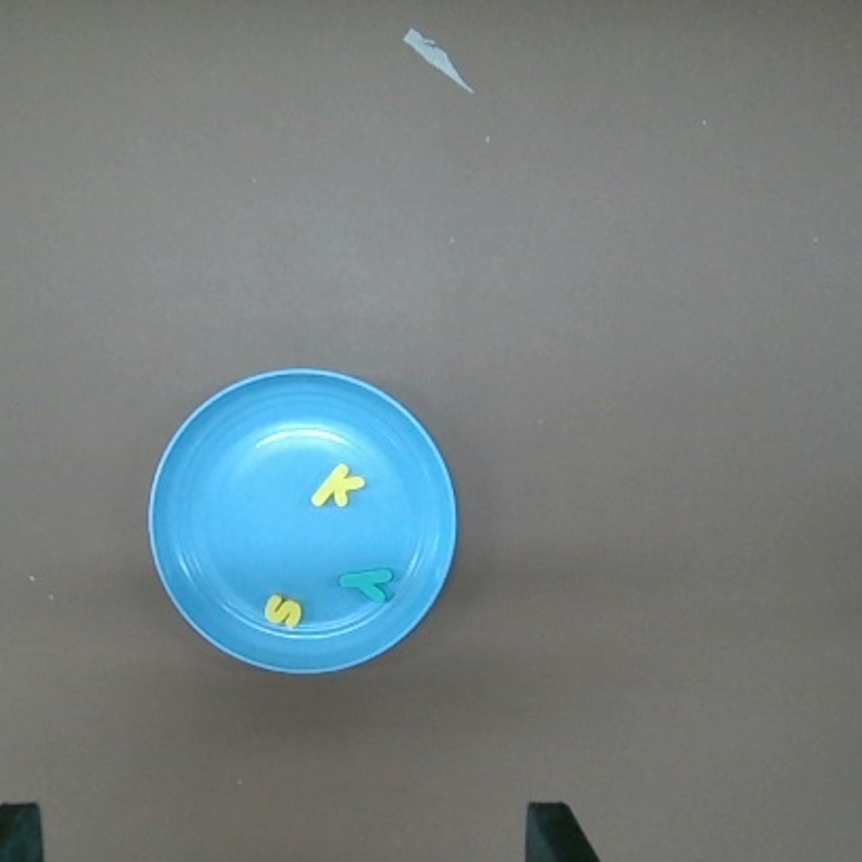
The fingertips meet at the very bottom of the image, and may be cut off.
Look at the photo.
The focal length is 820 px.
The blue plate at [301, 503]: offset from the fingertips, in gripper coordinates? 1.5 centimeters left; 3.4 centimeters up; 38.4 centimeters forward
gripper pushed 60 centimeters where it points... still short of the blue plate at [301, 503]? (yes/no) no
